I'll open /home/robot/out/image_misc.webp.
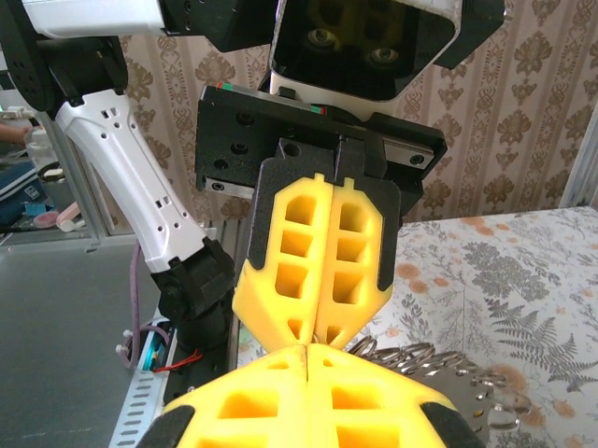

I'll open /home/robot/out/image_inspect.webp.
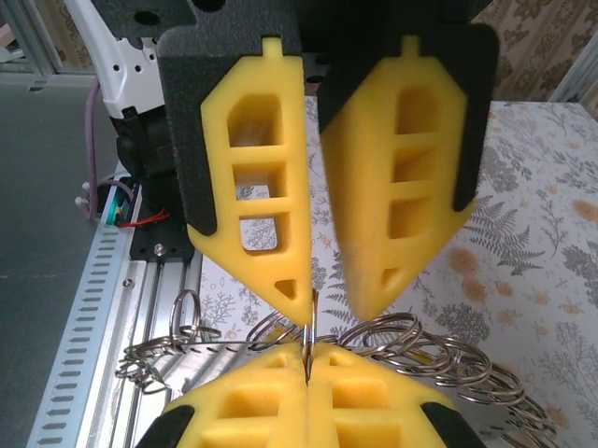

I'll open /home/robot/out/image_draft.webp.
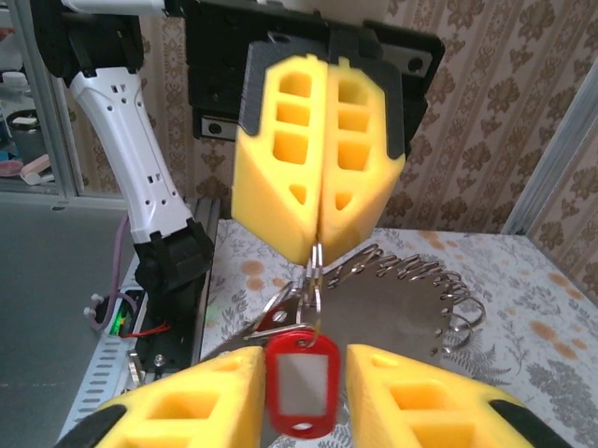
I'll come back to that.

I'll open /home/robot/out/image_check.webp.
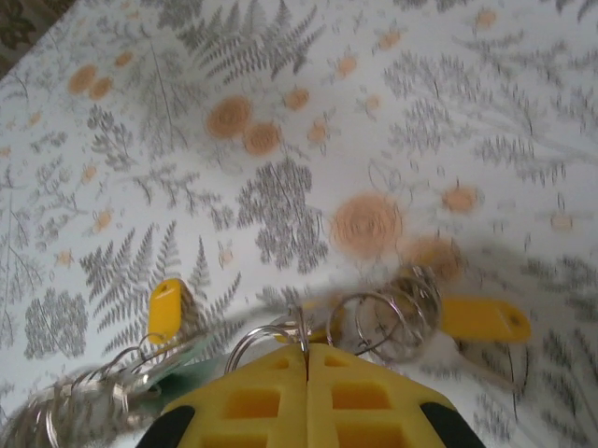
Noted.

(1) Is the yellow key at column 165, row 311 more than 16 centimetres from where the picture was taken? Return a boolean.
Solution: True
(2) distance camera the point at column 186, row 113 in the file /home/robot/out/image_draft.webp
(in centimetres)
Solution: 68.2 centimetres
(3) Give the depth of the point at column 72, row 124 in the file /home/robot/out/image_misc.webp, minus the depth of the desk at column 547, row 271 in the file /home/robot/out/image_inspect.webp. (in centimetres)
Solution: -9.6 centimetres
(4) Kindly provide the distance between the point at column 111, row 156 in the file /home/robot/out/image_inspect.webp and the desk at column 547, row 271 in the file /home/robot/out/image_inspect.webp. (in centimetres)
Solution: 61.3 centimetres
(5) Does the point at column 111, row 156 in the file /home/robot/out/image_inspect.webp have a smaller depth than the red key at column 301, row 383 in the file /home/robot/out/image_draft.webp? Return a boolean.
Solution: False
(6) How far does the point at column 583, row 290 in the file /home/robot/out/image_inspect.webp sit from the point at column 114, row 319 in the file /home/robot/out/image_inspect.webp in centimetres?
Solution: 54.8 centimetres
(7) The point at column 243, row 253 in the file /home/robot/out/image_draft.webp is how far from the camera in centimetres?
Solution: 65.7 centimetres
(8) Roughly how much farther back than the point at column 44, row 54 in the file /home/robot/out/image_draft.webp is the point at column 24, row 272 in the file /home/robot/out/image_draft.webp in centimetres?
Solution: 17.4 centimetres
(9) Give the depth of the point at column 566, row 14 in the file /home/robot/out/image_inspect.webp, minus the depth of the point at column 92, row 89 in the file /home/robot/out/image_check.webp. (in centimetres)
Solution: 28.0 centimetres
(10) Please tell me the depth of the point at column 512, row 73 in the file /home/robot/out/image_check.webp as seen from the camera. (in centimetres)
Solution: 21.9 centimetres
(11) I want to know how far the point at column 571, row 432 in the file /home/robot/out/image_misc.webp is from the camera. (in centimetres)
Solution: 37.2 centimetres
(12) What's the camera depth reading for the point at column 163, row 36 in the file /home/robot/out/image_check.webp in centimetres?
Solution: 36.5 centimetres
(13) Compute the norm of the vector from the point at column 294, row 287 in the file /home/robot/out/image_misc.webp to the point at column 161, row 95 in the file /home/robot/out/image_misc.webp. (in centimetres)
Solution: 61.5 centimetres
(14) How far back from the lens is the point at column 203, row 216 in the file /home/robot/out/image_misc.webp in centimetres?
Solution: 76.4 centimetres
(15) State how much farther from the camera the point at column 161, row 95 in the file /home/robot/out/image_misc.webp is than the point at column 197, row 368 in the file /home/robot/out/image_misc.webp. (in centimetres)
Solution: 17.9 centimetres
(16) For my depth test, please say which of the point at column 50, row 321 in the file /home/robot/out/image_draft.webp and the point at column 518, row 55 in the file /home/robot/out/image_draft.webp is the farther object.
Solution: The point at column 518, row 55 in the file /home/robot/out/image_draft.webp
